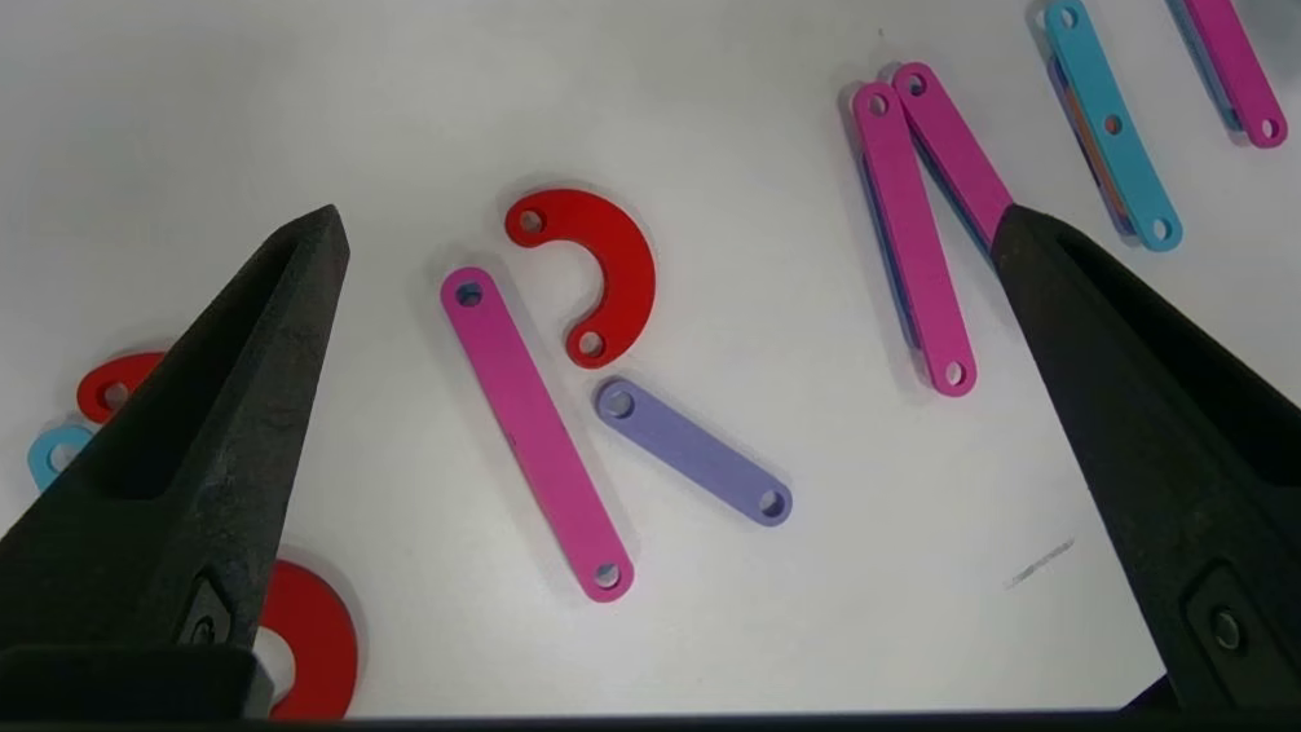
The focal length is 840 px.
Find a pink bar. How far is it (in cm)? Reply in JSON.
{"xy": [512, 386], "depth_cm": 29.6}
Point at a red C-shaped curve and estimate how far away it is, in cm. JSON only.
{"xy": [576, 217], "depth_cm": 31.1}
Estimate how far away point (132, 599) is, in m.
0.066
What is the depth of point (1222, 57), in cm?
37.5
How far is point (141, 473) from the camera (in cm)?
8.0
